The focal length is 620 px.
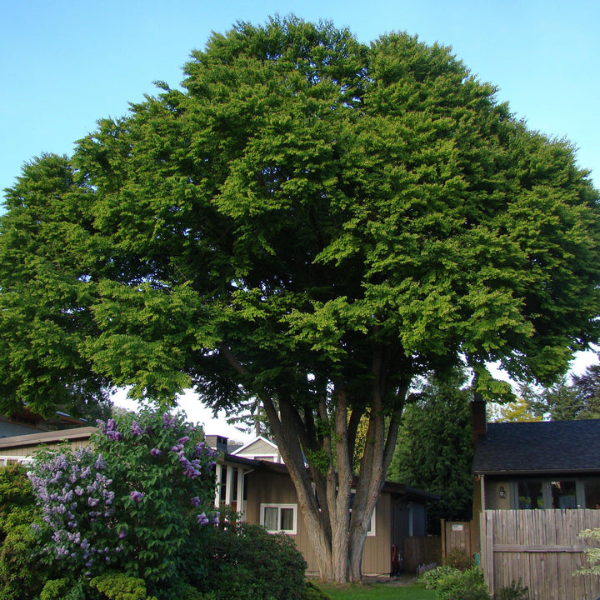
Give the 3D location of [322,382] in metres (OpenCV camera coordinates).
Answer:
(0.66, 2.39, 17.75)

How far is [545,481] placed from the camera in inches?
726

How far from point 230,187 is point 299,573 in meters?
8.54

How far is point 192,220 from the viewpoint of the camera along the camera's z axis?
1593 cm

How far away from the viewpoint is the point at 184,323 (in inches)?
592

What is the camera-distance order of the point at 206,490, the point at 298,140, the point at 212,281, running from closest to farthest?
the point at 206,490 < the point at 298,140 < the point at 212,281

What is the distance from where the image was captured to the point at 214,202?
15.0m

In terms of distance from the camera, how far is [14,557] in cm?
711

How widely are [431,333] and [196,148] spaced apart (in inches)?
290

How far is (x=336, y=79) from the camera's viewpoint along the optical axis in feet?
58.6

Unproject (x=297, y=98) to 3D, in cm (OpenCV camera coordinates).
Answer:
(-7, -507, 1552)

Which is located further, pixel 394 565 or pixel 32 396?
pixel 394 565

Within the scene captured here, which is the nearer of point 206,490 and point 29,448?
point 206,490

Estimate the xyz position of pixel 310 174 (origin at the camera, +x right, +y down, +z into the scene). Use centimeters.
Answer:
(25, -307, 1508)

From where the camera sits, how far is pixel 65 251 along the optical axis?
56.7 ft

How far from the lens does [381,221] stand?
1535 centimetres

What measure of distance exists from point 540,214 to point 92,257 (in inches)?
452

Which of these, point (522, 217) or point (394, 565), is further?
point (394, 565)

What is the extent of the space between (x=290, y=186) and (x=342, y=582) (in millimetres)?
10455

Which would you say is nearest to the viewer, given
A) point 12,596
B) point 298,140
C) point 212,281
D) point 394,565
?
point 12,596

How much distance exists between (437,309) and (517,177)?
5.05 meters

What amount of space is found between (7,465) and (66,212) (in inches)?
415

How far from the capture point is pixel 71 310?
16.5 metres
